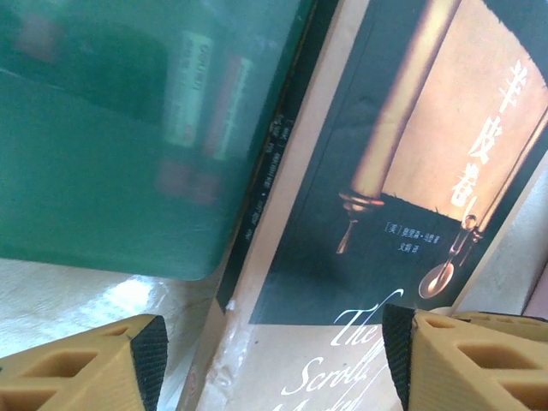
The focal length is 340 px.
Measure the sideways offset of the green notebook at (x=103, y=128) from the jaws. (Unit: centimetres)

Left by 3.6 cm

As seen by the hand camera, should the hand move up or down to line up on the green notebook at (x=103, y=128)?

Up

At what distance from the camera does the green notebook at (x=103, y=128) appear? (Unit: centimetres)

Roughly 6.9 cm

